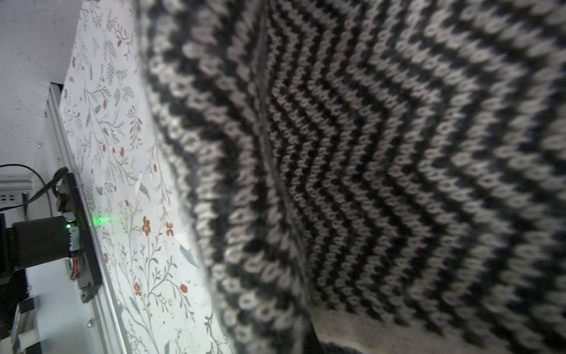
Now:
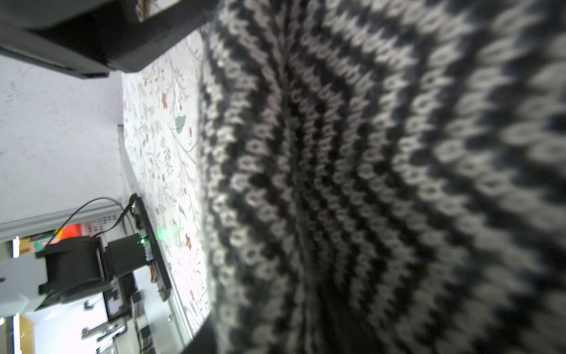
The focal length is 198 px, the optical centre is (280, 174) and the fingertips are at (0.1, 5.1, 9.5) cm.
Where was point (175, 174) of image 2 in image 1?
[144, 148]
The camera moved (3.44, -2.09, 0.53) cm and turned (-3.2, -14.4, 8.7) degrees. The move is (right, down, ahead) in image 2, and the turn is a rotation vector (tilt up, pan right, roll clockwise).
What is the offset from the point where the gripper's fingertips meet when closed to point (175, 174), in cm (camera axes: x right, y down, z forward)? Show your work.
Same point in image 1: (144, 148)
Lens distortion: small
With the camera's turn undone = (144, 148) rotated by (3.2, 14.4, -8.7) degrees = (204, 156)
Parallax in x = 204 − 175 = 29 px
Pixels from centre = 204 − 280 = -76 px
Depth = (focal length × move right − pixels from centre × move ahead) / parallax = (198 × 3.44 − (-76) × 0.53) / 29 = (681.12 − (-40.28)) / 29 = 721.4 / 29 = 24.9 cm
Right of the camera = (x − centre x) × depth / focal length = (175 − 280) × 24.9 / 198 = -13.2 cm
Down from the camera = (y − centre y) × depth / focal length = (174 − 174) × 24.9 / 198 = 0.0 cm
From the fingertips = (right, down, depth) − fingertips = (-13.2, 0.0, 24.9) − (0.1, 5.1, 9.5) = (-13.3, -5.1, 15.4) cm
Would closing now pinch that exact spot? no
